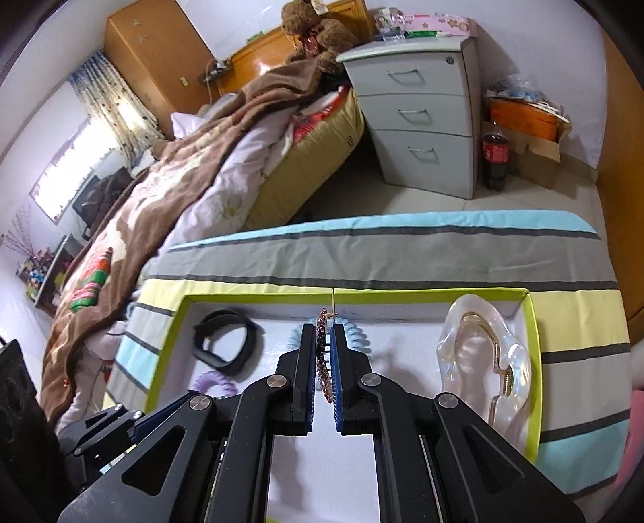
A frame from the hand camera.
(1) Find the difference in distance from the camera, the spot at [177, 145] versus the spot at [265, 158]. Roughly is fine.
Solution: 522 mm
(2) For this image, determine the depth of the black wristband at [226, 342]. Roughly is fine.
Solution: 204 mm
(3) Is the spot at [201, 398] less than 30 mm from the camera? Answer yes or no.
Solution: no
